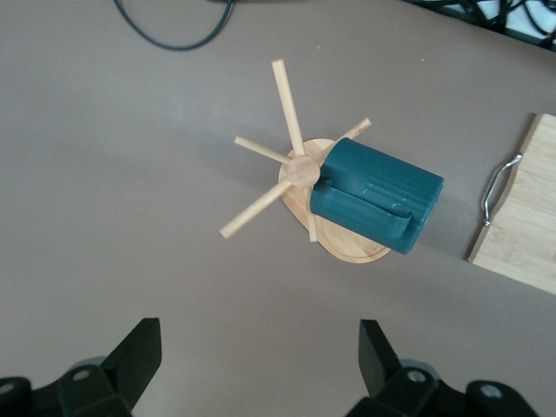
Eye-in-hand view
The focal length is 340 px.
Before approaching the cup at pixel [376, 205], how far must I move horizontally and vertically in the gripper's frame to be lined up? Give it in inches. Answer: You'd move 3.5 in right and 2.3 in up.
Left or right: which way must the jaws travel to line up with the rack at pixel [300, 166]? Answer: Right, that's it.
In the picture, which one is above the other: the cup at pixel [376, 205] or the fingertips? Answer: The cup at pixel [376, 205] appears above the fingertips in the picture.
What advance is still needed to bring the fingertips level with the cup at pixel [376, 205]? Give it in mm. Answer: Approximately 115 mm.
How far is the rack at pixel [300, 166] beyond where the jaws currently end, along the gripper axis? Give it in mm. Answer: Roughly 87 mm ahead of the tips.
